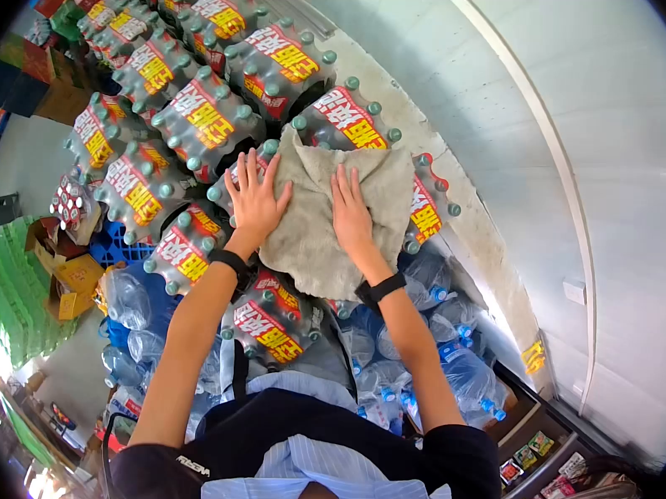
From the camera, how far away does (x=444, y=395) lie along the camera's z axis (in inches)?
10.80

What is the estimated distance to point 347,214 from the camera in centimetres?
45.1

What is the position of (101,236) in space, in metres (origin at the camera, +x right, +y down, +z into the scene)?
(-1.314, -0.065, 1.022)

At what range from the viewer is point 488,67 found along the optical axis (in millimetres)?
337

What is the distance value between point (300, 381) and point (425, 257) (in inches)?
31.69

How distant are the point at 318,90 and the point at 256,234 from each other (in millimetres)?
362

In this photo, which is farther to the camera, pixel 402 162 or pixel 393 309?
pixel 402 162

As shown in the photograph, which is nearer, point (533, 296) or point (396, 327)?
point (396, 327)

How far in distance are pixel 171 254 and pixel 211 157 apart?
0.673 feet

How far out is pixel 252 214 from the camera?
42.5 centimetres

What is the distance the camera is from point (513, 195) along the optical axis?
56.6 centimetres

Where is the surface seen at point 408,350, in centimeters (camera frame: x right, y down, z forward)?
(11.6, 15.6, 36.7)

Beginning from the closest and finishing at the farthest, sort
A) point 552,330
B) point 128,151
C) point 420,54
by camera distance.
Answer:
point 128,151 < point 420,54 < point 552,330

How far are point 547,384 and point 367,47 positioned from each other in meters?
1.992

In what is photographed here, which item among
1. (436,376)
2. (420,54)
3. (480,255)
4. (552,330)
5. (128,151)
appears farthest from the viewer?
(552,330)

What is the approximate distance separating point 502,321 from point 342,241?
96.3cm

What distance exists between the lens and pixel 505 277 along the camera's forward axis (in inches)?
32.68

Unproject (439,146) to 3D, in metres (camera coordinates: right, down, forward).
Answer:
(0.316, -0.307, 0.680)

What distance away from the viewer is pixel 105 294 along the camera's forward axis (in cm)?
68.9

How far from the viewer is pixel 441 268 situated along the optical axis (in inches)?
40.69

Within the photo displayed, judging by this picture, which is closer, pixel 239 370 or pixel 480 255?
pixel 239 370

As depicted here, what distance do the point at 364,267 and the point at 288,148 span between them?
0.819 feet

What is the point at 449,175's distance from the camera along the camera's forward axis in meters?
0.714
